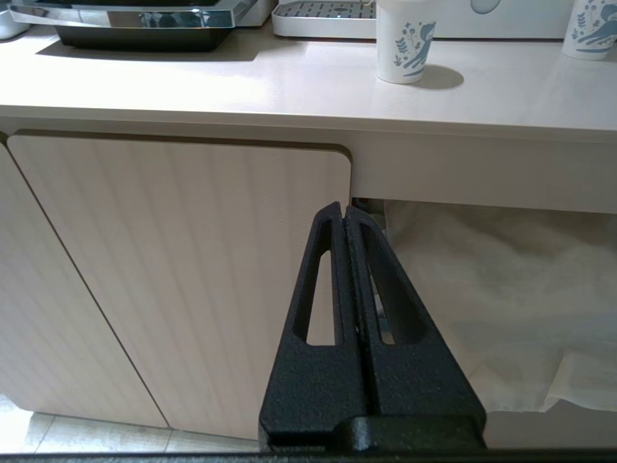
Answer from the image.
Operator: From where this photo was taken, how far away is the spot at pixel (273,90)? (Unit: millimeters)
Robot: about 474 millimeters
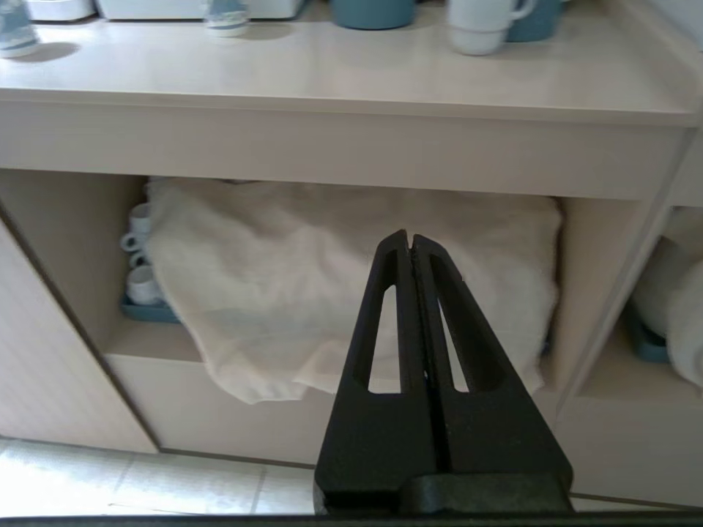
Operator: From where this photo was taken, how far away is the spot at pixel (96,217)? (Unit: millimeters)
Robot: about 842 millimeters
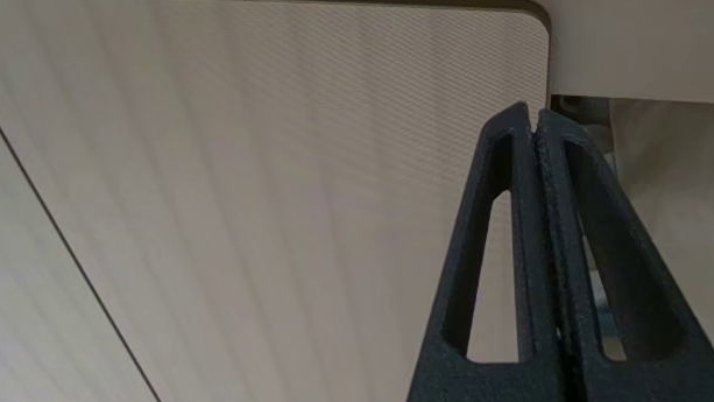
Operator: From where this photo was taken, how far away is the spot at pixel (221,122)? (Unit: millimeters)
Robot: about 554 millimeters
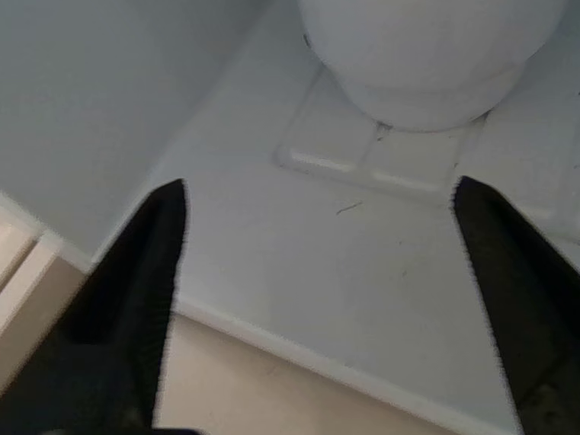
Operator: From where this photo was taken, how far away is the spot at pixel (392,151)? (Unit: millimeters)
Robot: about 185 millimeters
